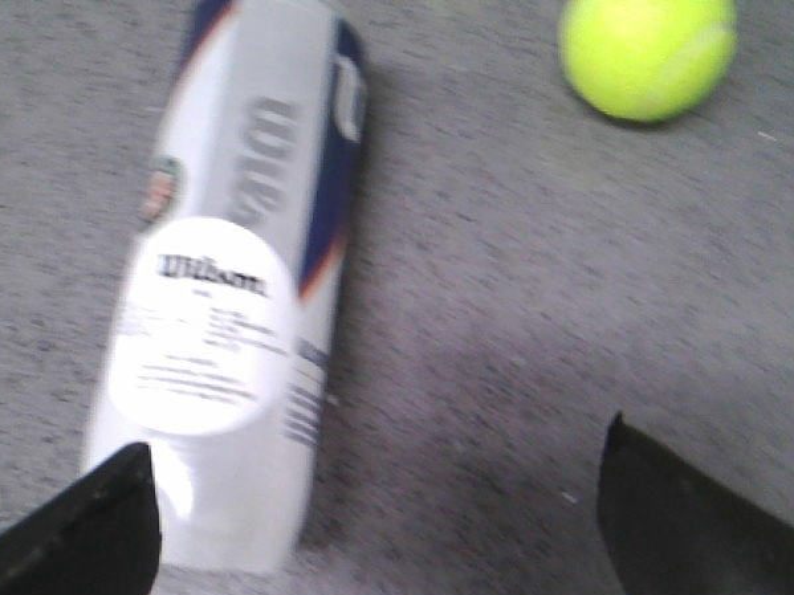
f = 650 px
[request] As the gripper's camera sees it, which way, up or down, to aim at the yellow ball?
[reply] Up
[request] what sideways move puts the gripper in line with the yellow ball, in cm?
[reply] 10.7 cm right
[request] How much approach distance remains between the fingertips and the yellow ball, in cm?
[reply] 18.6 cm
